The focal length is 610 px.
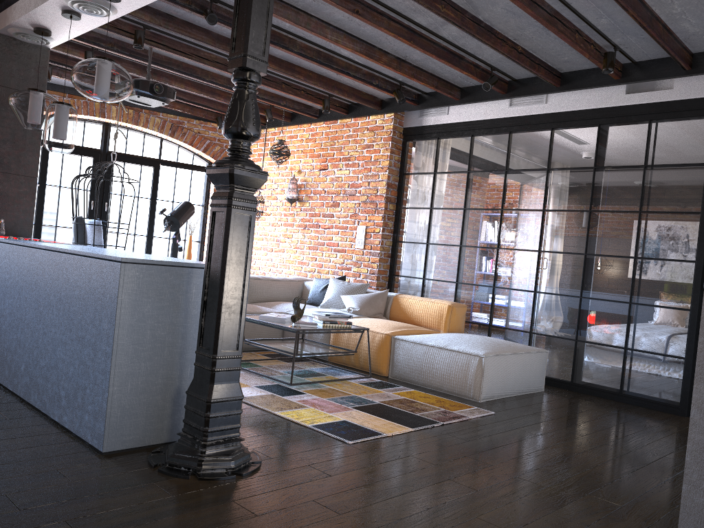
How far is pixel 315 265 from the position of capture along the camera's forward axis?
24.1ft

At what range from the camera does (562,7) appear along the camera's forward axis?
13.2 ft

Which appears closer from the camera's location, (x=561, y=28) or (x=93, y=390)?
(x=93, y=390)

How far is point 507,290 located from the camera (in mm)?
5772

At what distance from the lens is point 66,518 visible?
1974 millimetres

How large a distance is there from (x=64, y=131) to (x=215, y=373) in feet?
8.14

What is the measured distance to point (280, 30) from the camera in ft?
16.1

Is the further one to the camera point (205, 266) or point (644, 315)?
point (644, 315)

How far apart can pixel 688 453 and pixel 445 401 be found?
3.11 meters

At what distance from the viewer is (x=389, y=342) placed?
5.02 metres

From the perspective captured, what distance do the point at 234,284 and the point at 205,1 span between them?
2.85 m

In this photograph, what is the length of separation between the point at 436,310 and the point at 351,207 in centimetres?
190

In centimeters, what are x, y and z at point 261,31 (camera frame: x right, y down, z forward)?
(-38, -101, 260)

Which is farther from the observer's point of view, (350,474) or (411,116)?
(411,116)

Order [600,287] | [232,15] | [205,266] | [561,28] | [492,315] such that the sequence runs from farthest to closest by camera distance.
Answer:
1. [492,315]
2. [600,287]
3. [232,15]
4. [561,28]
5. [205,266]

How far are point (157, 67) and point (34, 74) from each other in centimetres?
124

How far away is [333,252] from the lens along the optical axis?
7.15m

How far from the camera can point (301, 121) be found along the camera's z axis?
300 inches

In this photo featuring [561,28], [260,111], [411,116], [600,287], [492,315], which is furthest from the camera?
[260,111]

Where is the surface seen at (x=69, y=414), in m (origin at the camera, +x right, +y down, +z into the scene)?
(-1.31, 0.68, 2.82)

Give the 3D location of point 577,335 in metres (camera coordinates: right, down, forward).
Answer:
(1.95, 0.58, 5.28)

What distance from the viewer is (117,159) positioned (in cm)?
820

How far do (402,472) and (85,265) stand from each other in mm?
1727
